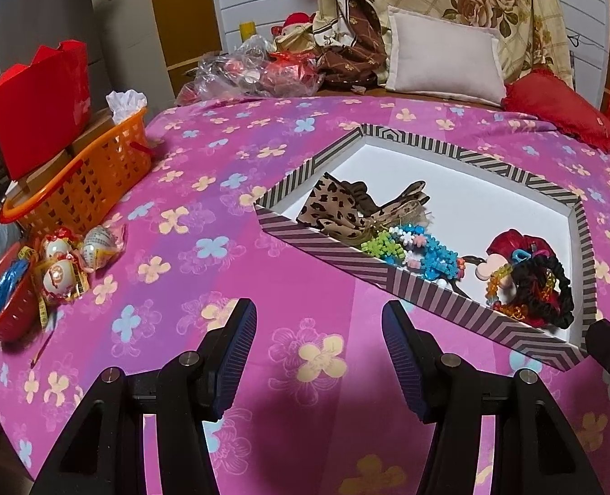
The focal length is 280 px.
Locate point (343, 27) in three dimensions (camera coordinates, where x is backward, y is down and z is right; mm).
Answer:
(-705, -724, 118)

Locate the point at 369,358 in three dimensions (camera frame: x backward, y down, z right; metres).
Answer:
(-0.185, 0.079, 0.045)

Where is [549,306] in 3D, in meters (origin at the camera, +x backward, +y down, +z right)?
(-0.150, 0.047, 0.188)

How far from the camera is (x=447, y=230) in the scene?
0.843ft

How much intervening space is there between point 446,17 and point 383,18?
0.787 ft

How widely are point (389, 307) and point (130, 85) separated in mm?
1716

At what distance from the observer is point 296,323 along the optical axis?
8.42 inches

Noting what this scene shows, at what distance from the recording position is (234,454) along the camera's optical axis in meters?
0.145

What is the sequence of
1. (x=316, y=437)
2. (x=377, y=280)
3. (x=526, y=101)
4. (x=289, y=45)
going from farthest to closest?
(x=289, y=45) → (x=526, y=101) → (x=377, y=280) → (x=316, y=437)

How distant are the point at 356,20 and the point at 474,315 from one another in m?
0.918

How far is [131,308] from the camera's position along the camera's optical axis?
241mm

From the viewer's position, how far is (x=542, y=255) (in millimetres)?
177

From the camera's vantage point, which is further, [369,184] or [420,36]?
[420,36]

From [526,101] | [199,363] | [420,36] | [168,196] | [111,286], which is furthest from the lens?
[420,36]

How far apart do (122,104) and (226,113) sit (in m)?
0.287

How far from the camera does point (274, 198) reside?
28.6 cm

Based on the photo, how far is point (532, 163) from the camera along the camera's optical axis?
335mm

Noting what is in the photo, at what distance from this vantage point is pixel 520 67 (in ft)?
2.008

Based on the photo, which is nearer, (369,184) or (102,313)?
(102,313)

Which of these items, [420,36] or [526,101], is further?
[420,36]

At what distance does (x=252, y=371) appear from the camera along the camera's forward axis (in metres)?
0.189

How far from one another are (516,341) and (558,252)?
0.486ft

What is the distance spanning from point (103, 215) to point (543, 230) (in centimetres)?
62.6
